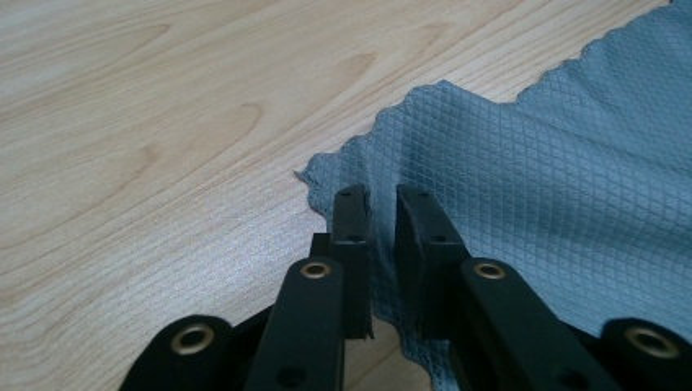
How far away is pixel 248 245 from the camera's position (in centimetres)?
11.3

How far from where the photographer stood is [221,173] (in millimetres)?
125

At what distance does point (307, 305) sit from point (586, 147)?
0.09 m

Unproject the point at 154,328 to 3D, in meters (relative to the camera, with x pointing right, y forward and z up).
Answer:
(-0.056, 0.103, -0.039)

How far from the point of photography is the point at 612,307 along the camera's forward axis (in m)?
0.09

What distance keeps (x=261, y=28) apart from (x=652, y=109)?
0.524 feet

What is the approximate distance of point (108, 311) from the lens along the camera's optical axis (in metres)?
0.10

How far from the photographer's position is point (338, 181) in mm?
106

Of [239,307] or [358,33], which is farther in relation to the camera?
[358,33]

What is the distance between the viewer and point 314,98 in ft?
0.45

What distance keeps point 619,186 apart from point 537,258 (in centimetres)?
4.2

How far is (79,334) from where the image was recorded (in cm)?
10.3

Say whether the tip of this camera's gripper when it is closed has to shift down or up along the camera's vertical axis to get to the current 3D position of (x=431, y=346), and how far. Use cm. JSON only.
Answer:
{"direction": "down", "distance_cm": 2.9}

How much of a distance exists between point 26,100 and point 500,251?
18.3cm

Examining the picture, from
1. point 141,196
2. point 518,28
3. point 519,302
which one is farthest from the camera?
point 518,28

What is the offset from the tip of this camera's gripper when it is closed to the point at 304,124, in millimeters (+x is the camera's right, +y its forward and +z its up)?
(-25, 19, 34)

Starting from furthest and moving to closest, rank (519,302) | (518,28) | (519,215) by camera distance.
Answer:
(518,28)
(519,215)
(519,302)

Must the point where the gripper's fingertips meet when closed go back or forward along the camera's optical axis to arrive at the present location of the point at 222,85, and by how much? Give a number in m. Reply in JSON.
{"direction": "forward", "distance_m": 0.028}

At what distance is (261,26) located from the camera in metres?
0.16

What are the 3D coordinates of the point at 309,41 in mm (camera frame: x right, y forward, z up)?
(-16, 151, 66)

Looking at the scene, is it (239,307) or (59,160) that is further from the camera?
(59,160)

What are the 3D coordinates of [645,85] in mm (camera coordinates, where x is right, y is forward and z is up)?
(117, 137, 43)

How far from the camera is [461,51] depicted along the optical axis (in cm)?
14.7

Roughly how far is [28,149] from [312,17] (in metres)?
0.12

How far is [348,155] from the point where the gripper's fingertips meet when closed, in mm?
22

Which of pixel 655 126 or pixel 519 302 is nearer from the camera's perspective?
pixel 519 302

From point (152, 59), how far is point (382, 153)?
111mm
